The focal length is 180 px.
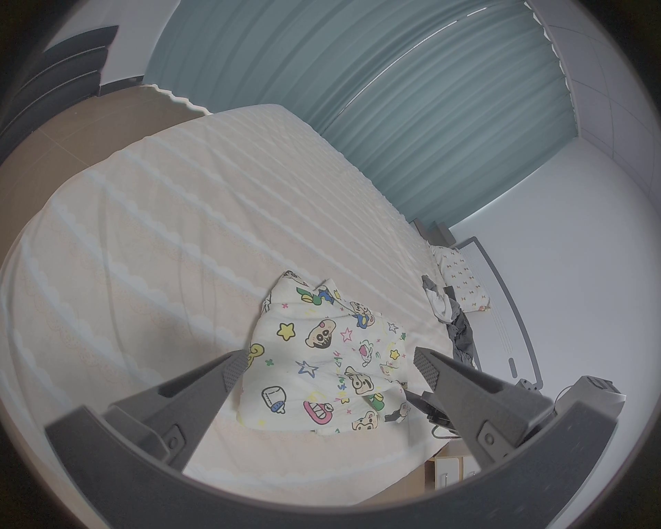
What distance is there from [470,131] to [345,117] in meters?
1.058

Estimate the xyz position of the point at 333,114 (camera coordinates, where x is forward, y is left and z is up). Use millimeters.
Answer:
(1047, -31, 1080)

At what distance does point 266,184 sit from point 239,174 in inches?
2.57

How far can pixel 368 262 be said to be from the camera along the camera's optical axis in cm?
52.7

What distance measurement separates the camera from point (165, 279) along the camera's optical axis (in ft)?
0.533

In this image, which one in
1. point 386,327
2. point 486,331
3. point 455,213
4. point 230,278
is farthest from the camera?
point 455,213

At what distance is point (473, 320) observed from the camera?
1.194m

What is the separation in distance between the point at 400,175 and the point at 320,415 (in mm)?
1686

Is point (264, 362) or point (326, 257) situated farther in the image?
point (326, 257)

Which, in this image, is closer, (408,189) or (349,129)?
(349,129)

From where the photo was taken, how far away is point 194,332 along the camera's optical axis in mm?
161

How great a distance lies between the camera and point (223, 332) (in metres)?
0.184

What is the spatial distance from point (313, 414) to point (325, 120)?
1.524 metres

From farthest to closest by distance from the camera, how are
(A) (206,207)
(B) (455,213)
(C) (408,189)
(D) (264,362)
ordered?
(B) (455,213), (C) (408,189), (A) (206,207), (D) (264,362)

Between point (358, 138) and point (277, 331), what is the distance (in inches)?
57.70

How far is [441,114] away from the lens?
0.963m

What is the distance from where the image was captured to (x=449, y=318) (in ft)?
2.351

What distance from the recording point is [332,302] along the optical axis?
312 mm

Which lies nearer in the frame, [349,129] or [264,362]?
[264,362]

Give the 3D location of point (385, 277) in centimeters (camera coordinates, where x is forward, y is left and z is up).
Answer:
(55.8, -18.1, -4.3)

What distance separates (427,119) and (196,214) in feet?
5.274

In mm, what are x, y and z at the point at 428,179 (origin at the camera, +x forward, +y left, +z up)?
(1417, -916, 776)

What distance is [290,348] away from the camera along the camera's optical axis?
190 mm
